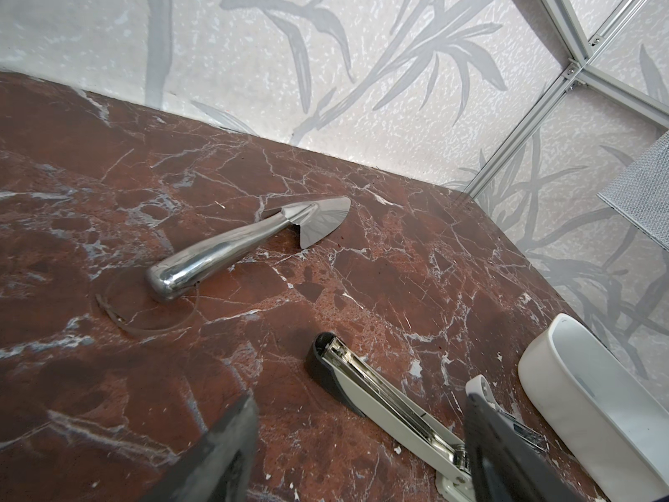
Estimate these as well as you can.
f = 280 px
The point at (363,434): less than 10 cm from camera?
nope
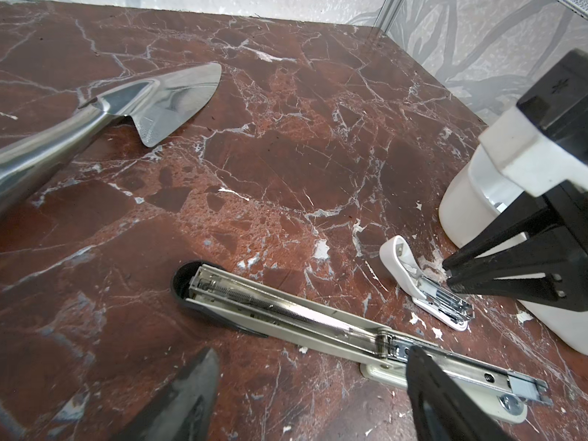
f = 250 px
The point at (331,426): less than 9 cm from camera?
nope
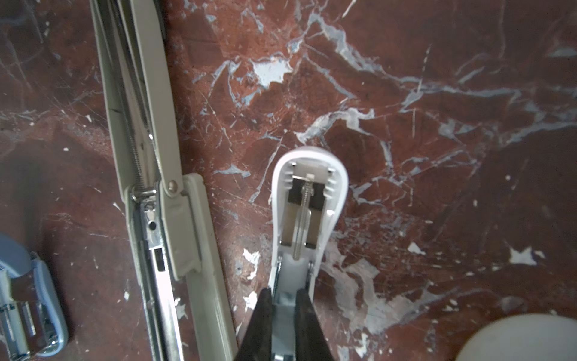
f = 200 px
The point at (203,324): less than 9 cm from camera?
nope
